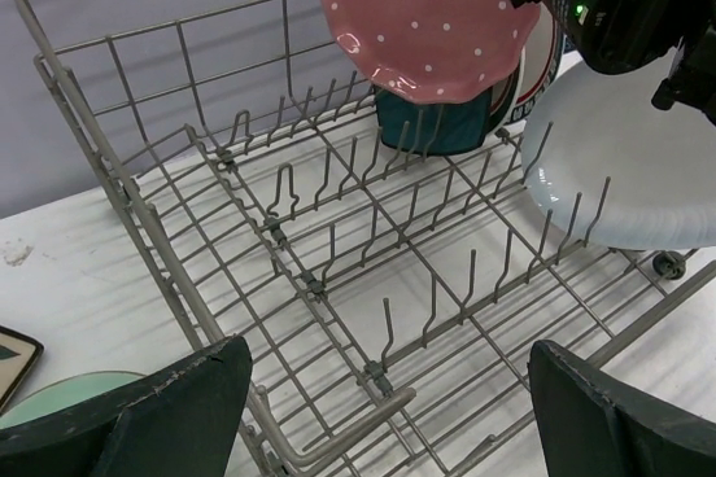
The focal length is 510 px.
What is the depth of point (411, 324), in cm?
51.0
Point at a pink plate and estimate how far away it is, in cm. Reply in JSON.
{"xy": [433, 40], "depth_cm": 43.8}
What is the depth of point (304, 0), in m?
0.533
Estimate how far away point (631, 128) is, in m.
0.486
